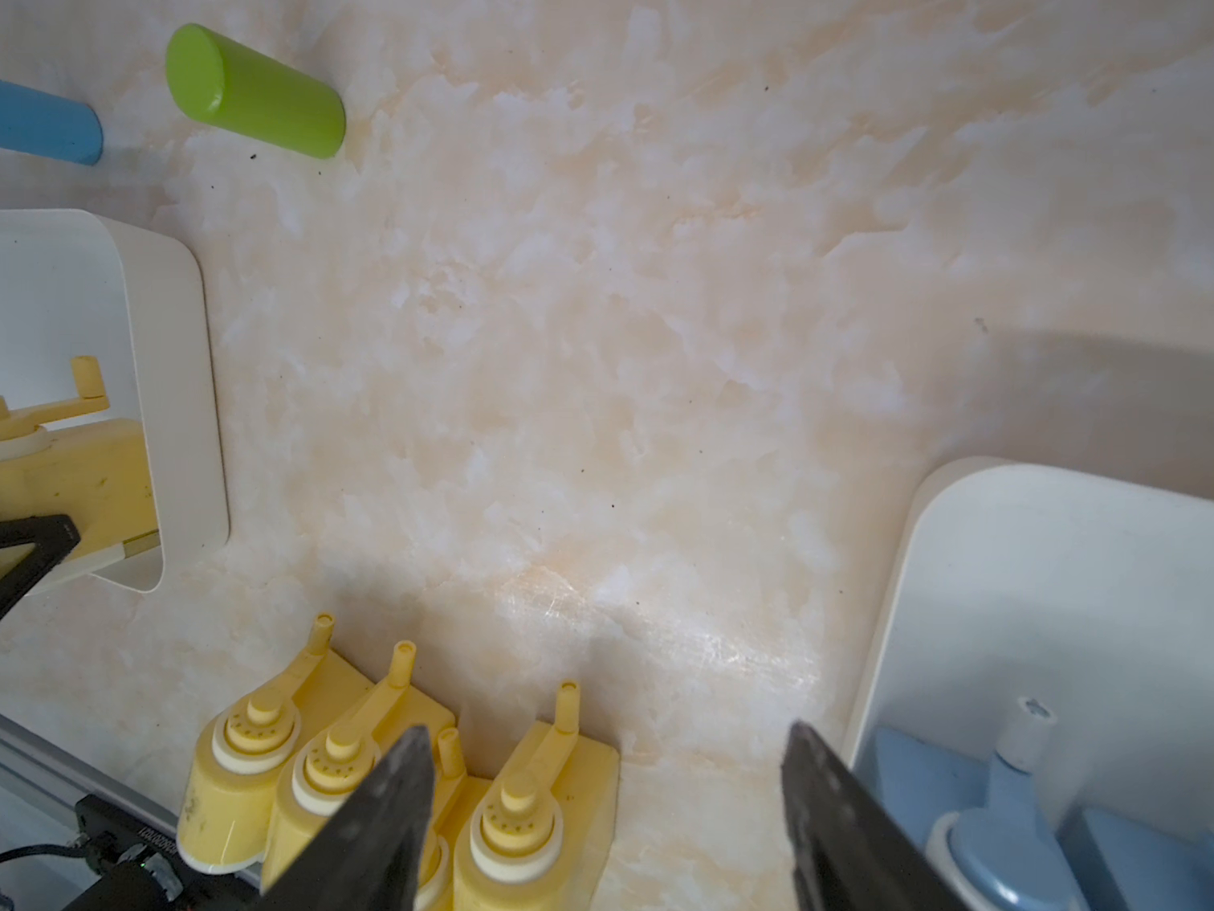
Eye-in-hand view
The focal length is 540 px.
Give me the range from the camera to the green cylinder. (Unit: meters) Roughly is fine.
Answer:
The green cylinder is at a depth of 0.20 metres.
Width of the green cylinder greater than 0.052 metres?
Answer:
no
